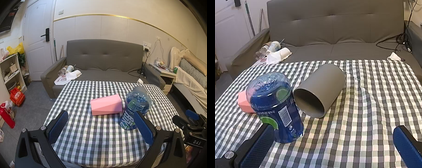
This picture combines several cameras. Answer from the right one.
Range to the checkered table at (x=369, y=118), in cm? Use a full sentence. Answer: Seen from the camera, the checkered table at (x=369, y=118) lies at a depth of 24.6 centimetres.
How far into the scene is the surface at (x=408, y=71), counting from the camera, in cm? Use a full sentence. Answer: The surface at (x=408, y=71) has a depth from the camera of 34.2 centimetres.
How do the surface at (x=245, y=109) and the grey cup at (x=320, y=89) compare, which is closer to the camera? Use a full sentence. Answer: Between the surface at (x=245, y=109) and the grey cup at (x=320, y=89), the one that comes first in depth is the grey cup at (x=320, y=89).
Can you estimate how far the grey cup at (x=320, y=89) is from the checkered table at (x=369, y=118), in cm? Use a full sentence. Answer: Going straight from the checkered table at (x=369, y=118) to the grey cup at (x=320, y=89) covers 10.5 centimetres.
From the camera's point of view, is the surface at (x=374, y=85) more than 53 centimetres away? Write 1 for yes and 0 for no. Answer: 0
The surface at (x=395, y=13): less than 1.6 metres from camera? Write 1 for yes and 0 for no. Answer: 1
